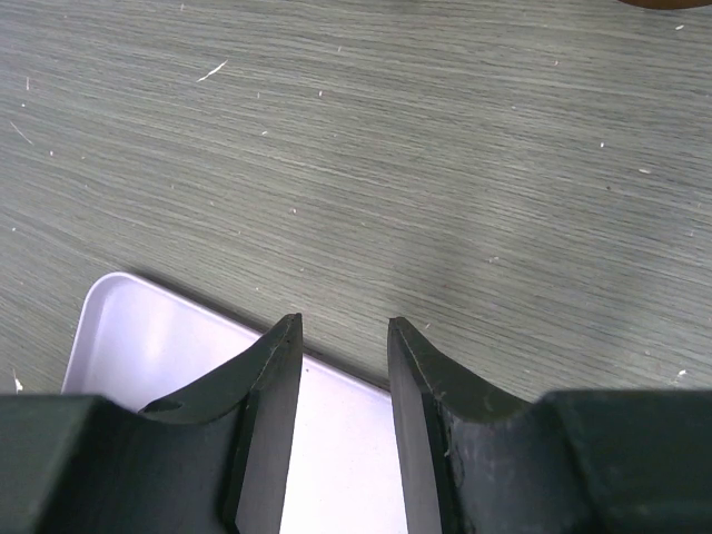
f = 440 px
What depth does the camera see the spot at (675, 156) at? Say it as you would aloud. Nineteen centimetres
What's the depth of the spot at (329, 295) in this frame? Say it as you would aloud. Twenty-five centimetres
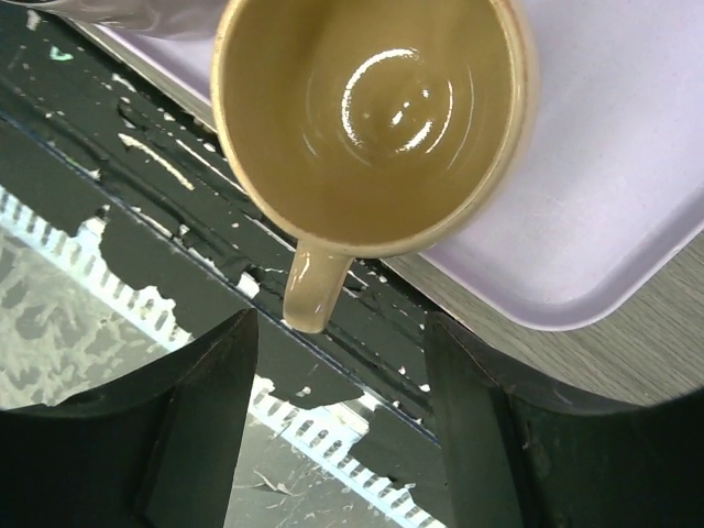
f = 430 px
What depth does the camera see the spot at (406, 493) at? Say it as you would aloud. Twenty-six centimetres
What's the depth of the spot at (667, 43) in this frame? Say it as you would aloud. Seventeen centimetres
